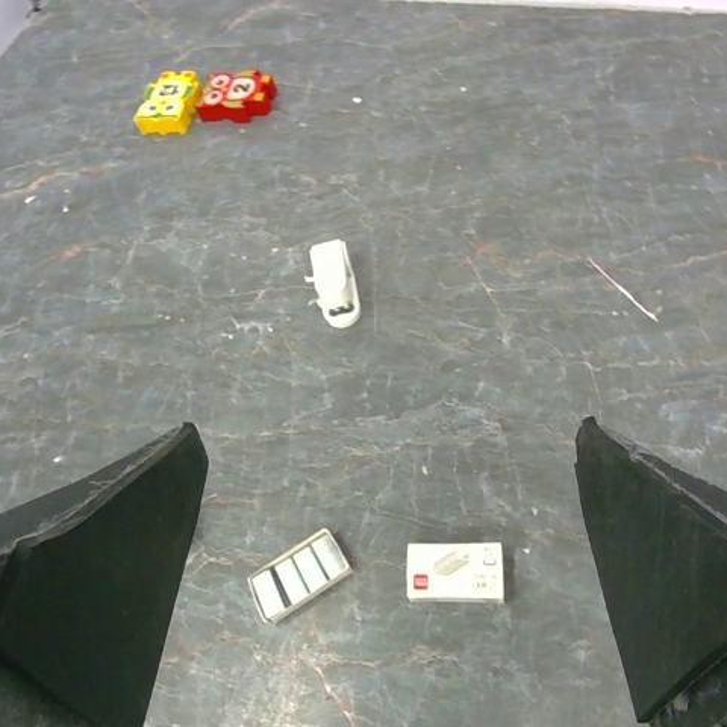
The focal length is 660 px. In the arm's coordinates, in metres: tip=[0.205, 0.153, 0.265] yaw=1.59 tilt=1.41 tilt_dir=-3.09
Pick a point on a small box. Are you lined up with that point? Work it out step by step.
Small box: at (453, 568)
Where the gripper would land if it went straight down: (475, 618)
Gap right in the image: about -0.010 m
Gap up in the image: about 0.025 m
Image right, in the arm's axes = (cos(yaw), sin(yaw)) = (cos(1.59), sin(1.59)) = (-0.019, 1.000)
Image up, in the arm's axes = (-sin(yaw), cos(yaw)) = (-1.000, -0.019)
Move = gap right * image right + gap up * image up = -0.010 * (-0.019, 1.000) + 0.025 * (-1.000, -0.019) = (-0.025, -0.010) m
Goal = tip + move = (0.205, 0.153) + (-0.025, -0.010) = (0.180, 0.143) m
Distance to move = sqrt((-0.025)^2 + (-0.010)^2) = 0.027 m
Lined up (within 0.02 m)? 0.027 >= 0.02, so no
